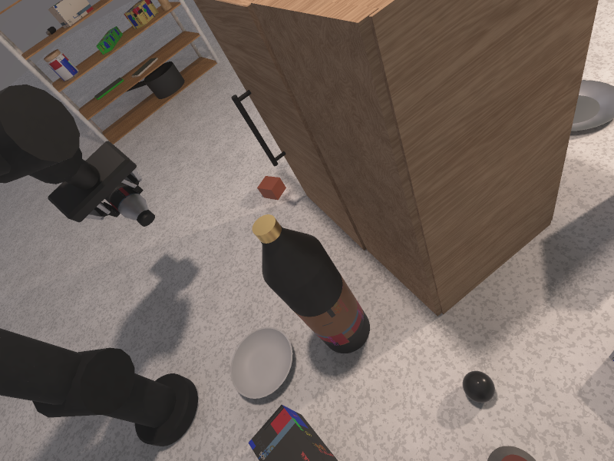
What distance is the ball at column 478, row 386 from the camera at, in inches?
Around 17.8 in.
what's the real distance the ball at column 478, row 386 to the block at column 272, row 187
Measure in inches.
Around 24.3 in.
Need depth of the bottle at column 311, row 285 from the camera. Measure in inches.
Around 16.7 in.
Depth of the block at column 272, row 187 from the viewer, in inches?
Around 34.6 in.
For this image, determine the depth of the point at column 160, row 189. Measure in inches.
Around 46.6 in.
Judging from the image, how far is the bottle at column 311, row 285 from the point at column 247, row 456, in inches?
Around 13.2 in.
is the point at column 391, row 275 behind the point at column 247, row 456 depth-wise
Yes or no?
Yes.
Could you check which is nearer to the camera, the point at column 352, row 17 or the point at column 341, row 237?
The point at column 352, row 17.
